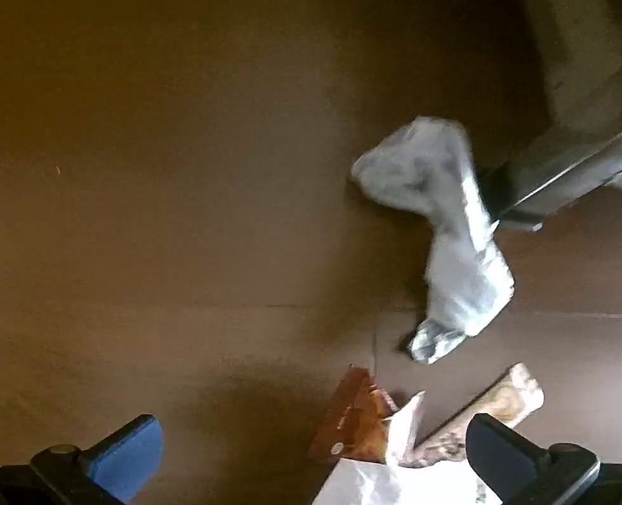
Checking: how far is the crumpled bag at (x=447, y=238) from the brown floor at (x=66, y=200)?
Answer: Approx. 8.8 inches
Work out how far the point at (x=232, y=405) is from the point at (x=421, y=144).
Answer: Approx. 6.8 inches
For this image, determine the depth of the brown floor at (x=66, y=200).
Answer: Approx. 10.3 inches
I'm trying to tell which is farther from the camera, the crumpled bag at (x=447, y=238) or the point at (x=108, y=453).
Answer: The crumpled bag at (x=447, y=238)
What's the distance between the point at (x=62, y=363) and the point at (x=108, y=453)?
Answer: Approx. 6.7 inches
Which lies at the greater depth: the point at (x=310, y=110) or the point at (x=105, y=258)?
Answer: The point at (x=310, y=110)
Measured from the camera, is the point at (x=232, y=405) farther than the point at (x=302, y=94)? True or false?
Answer: False
